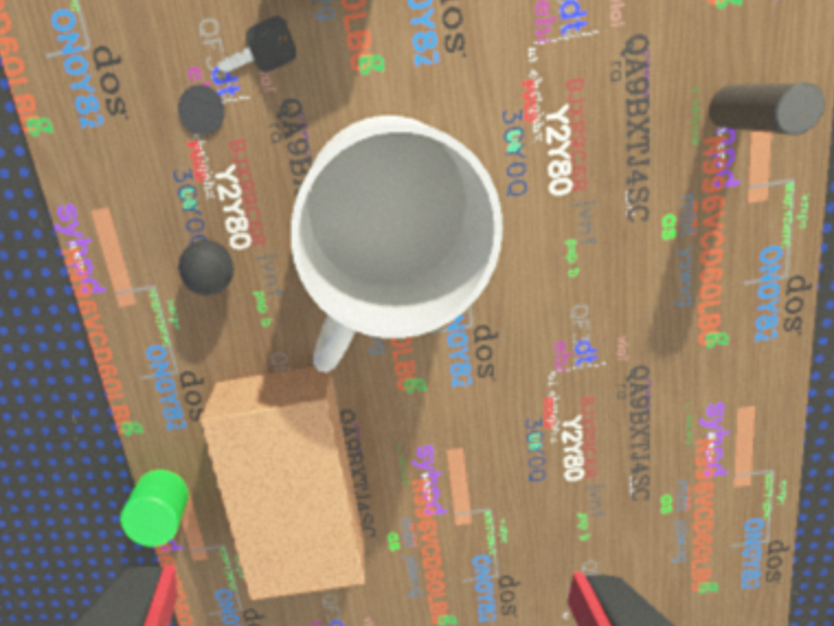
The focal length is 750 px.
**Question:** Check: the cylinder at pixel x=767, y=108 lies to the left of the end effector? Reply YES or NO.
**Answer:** NO.

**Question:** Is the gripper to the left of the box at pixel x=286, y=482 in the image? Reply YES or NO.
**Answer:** NO.

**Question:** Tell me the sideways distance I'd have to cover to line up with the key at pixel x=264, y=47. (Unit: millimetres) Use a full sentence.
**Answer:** In the left-right direction, the key at pixel x=264, y=47 is displaced from the claw by 39 millimetres left.

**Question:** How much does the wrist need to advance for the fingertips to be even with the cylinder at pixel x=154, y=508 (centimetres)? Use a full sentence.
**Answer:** In the gripper's forward direction, the gap from the tips to the cylinder at pixel x=154, y=508 measures 27.6 centimetres.

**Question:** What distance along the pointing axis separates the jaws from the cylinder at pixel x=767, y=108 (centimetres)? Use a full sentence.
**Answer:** Looking down the gripper's axis, the fingertips are behind the cylinder at pixel x=767, y=108 by 24.9 centimetres.

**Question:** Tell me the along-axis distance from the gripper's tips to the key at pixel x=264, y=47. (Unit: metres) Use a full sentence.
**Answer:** To be level with the key at pixel x=264, y=47, the gripper must still advance 0.310 metres.

